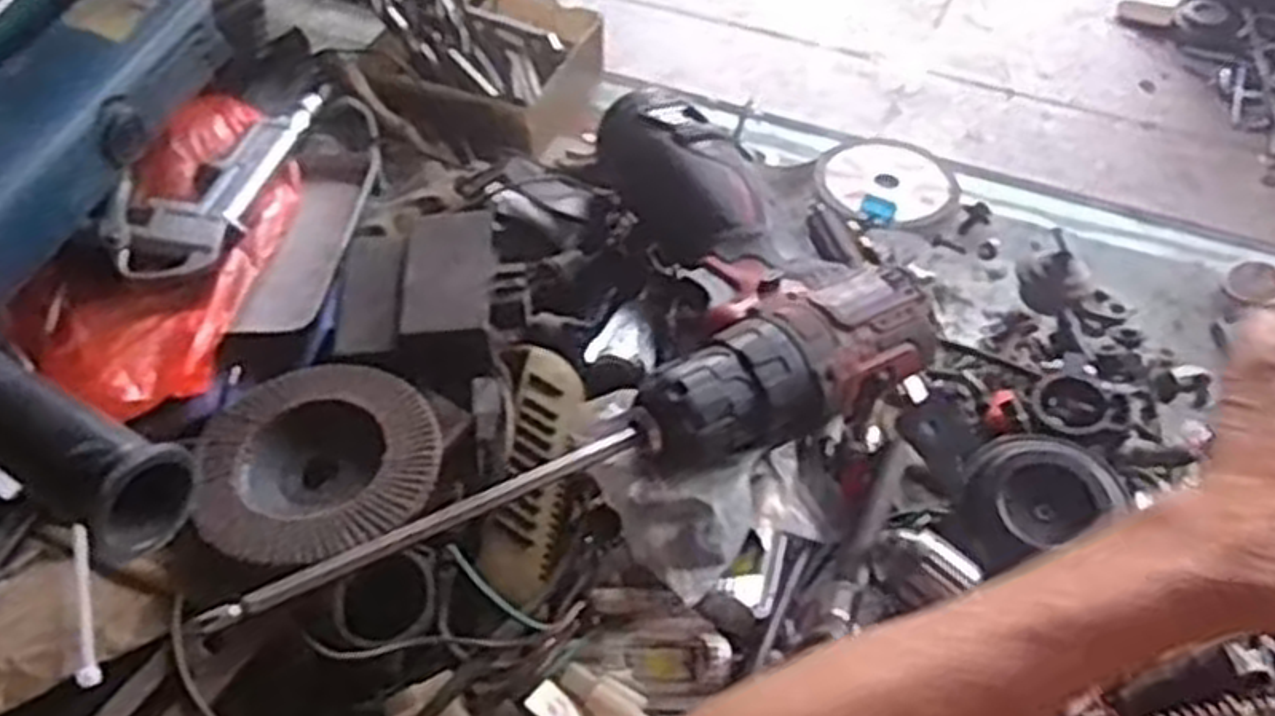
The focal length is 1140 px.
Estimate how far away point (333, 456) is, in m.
0.44
